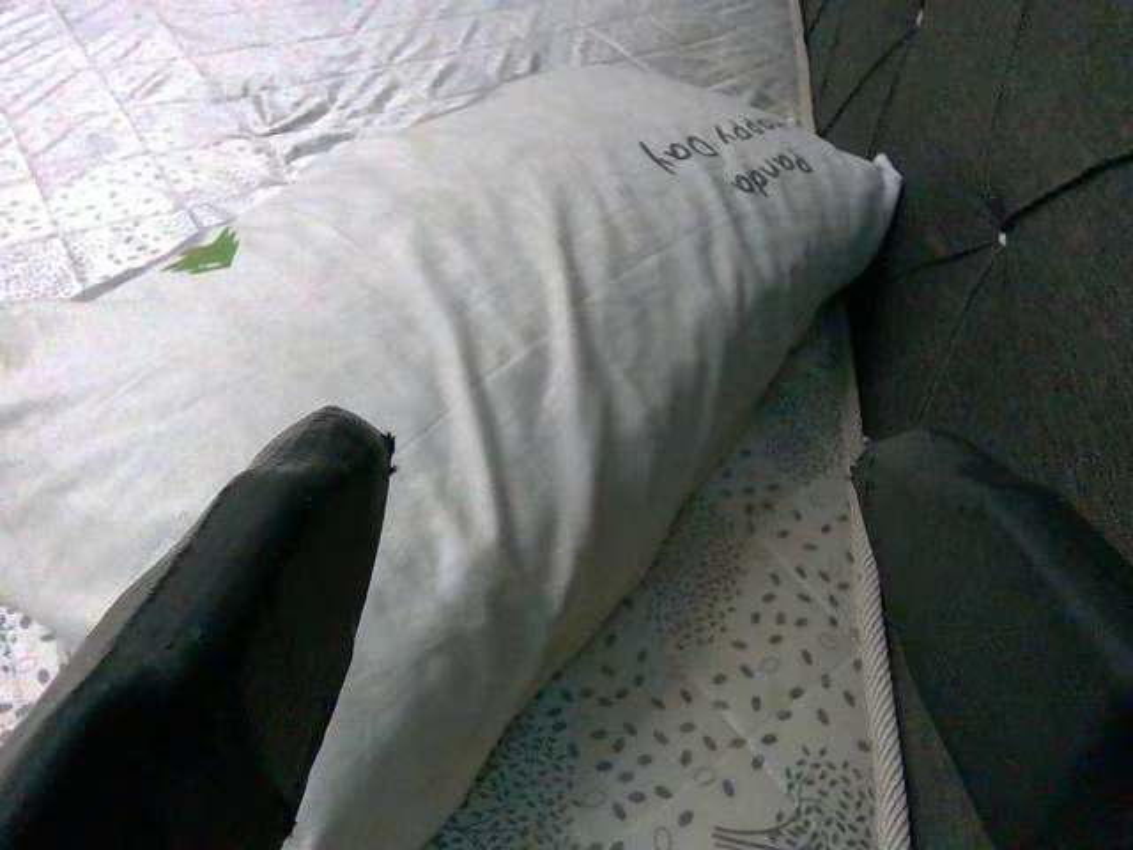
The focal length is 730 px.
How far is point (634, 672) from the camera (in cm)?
39.5
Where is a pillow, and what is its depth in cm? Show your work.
Location: (556, 282)
Edges: (237, 221), (653, 557)
Apparent size = √((653 - 237)² + (557 - 221)²) = 535 px
Real size ≈ 28.3 cm
Depth = focal length × real size / apparent size = 730 × 28.3 / 535 = 38.6 cm
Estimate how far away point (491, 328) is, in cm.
33.7
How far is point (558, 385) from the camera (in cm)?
33.3
